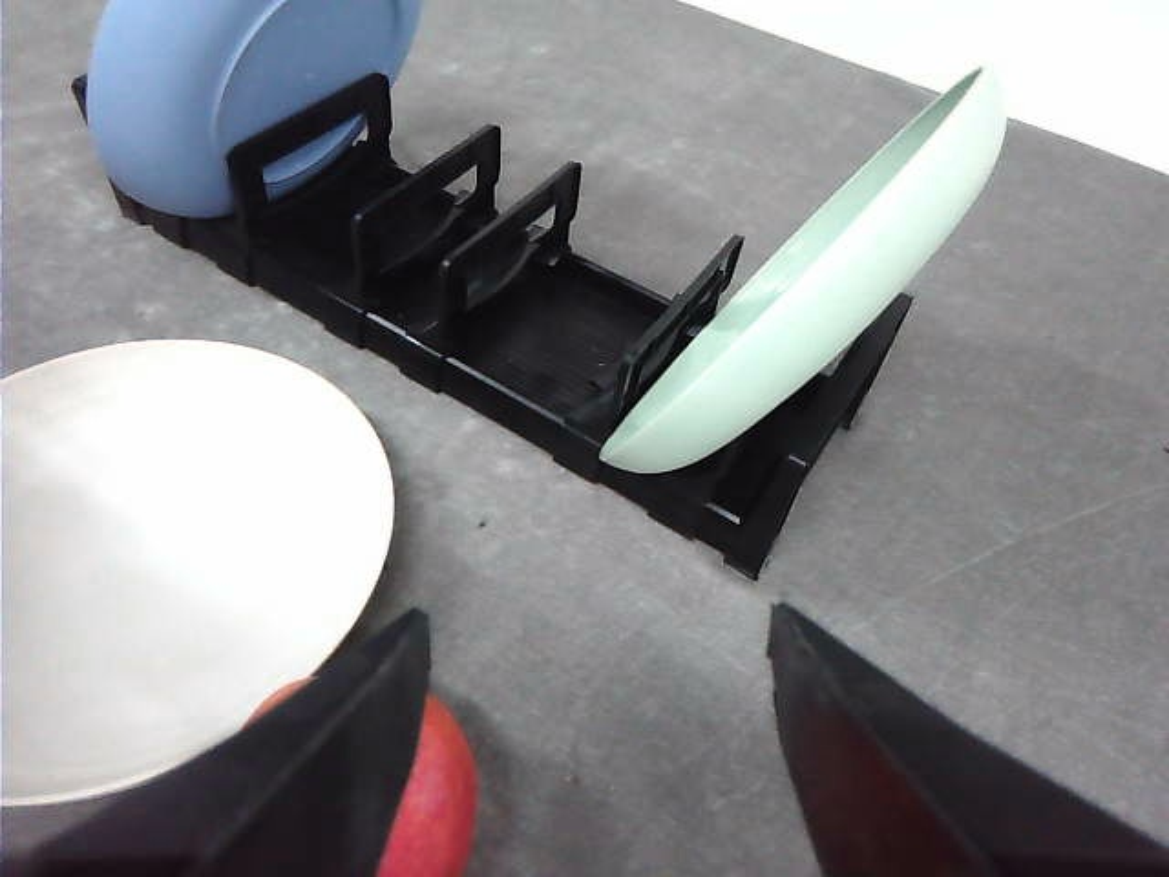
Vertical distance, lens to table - 11.9 inches.
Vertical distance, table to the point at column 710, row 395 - 4.7 inches.
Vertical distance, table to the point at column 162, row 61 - 5.0 inches.
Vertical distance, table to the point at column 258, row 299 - 0.0 inches.
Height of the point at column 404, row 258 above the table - 0.8 inches.
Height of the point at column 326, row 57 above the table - 3.9 inches.
